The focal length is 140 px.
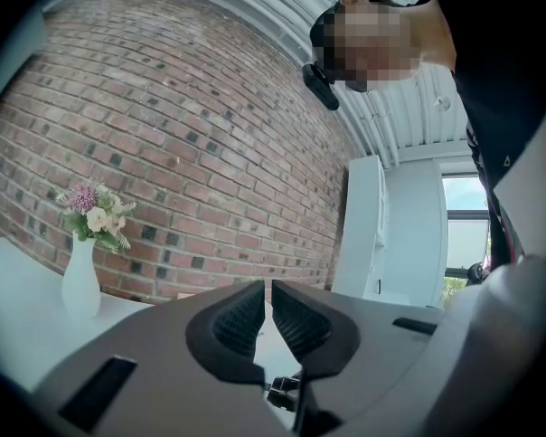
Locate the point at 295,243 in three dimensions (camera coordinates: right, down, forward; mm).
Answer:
(128, 147, 779)

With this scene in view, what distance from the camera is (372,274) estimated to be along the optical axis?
128.1 cm

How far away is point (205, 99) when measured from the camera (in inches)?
16.34

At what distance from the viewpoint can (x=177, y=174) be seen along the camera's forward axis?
15.26 inches

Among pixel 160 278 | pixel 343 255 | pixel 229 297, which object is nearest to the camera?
pixel 229 297

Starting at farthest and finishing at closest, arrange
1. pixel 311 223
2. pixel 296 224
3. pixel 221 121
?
pixel 311 223 → pixel 296 224 → pixel 221 121

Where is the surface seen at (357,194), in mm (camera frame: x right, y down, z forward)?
(716, -196, 1049)

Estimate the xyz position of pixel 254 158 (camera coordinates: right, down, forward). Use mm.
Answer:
(-83, -270, 582)

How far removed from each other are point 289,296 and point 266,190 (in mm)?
582

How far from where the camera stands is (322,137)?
98.1 cm

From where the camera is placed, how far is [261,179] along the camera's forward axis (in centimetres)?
61.3

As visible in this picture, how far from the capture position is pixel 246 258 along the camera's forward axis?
571mm

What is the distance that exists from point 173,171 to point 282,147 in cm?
55.1

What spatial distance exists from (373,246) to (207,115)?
1232 mm

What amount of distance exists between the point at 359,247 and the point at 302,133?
91.5 centimetres

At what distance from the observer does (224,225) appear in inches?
19.90

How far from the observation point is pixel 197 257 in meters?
0.440

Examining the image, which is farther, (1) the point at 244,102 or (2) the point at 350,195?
(2) the point at 350,195

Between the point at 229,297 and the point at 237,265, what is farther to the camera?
the point at 237,265

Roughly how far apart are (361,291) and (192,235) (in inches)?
43.01

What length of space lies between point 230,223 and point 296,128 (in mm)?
731

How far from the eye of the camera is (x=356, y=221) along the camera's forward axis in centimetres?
100.3

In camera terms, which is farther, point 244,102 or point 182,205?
point 244,102
